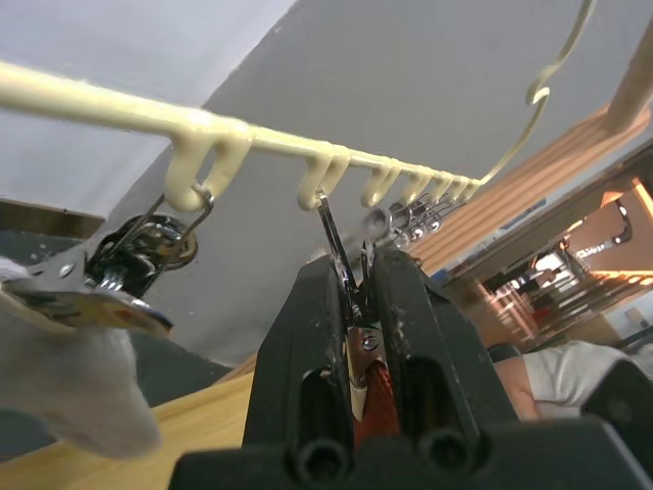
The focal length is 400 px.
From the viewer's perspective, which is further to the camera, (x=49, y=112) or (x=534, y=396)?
(x=534, y=396)

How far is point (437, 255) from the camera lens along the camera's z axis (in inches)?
19.67

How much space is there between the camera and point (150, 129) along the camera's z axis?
76 millimetres

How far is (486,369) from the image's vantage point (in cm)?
6.5

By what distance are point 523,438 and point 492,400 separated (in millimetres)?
13

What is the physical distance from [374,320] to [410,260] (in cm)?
1.8

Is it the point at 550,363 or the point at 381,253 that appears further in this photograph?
the point at 550,363

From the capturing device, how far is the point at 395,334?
6.8 cm

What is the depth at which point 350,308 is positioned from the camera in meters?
0.097

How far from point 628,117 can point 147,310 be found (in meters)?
0.480

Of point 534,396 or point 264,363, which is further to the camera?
point 534,396

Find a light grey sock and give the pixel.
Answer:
(71,379)

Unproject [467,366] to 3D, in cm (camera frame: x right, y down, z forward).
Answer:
(2.2, 2.0, 6.5)

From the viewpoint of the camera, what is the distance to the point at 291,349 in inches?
2.72

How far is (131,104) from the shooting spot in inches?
3.02

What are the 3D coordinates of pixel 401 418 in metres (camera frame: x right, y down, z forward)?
(0.012, 0.029, 0.067)

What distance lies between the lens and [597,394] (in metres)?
0.162
